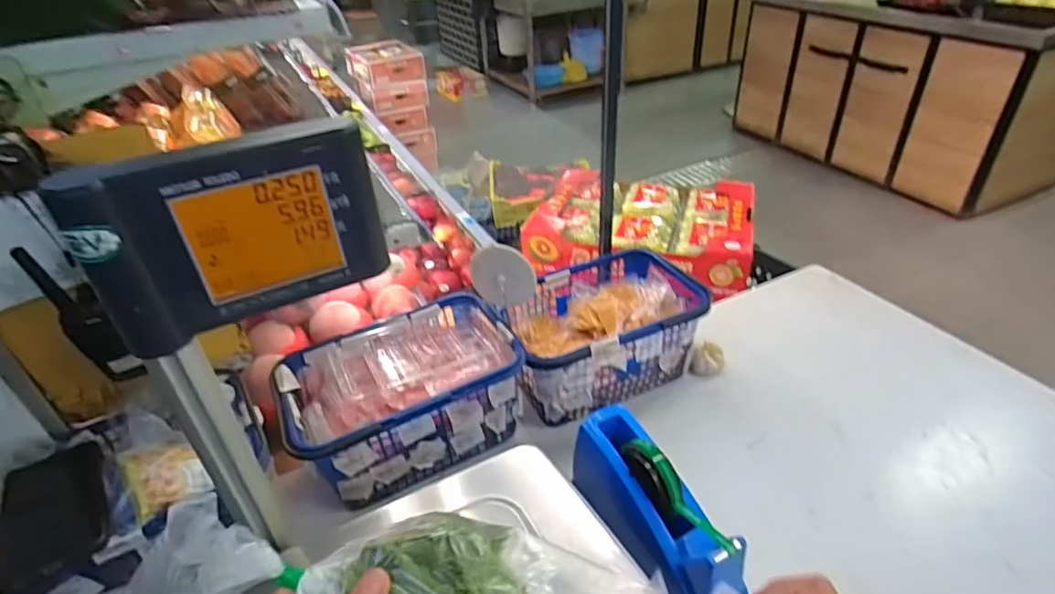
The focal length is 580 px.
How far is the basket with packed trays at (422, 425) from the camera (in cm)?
71.7
